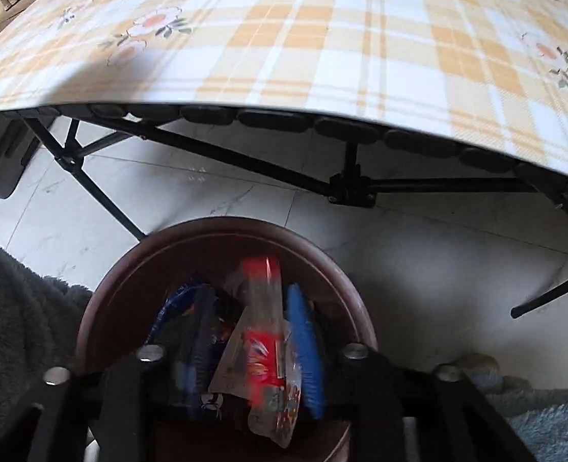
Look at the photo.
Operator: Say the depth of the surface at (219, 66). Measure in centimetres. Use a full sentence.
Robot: From the viewpoint of this photo, the surface at (219, 66) is 12.9 cm away.
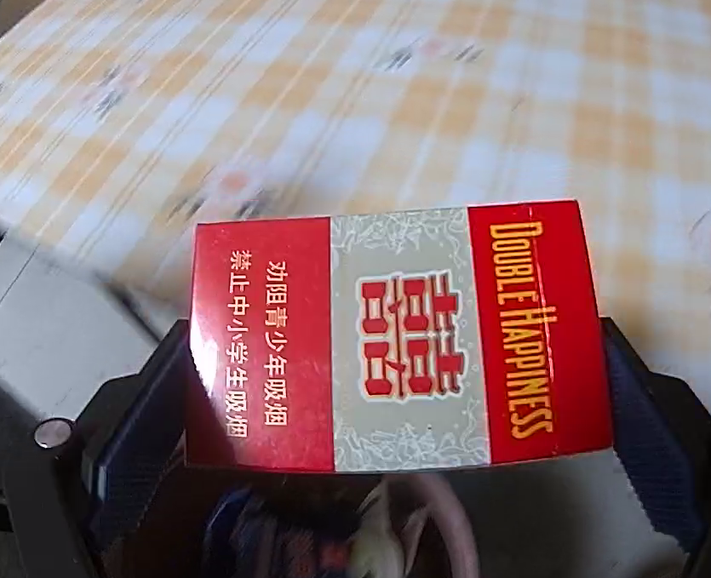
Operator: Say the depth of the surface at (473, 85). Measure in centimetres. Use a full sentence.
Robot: From the viewpoint of this photo, the surface at (473, 85) is 30.2 cm away.
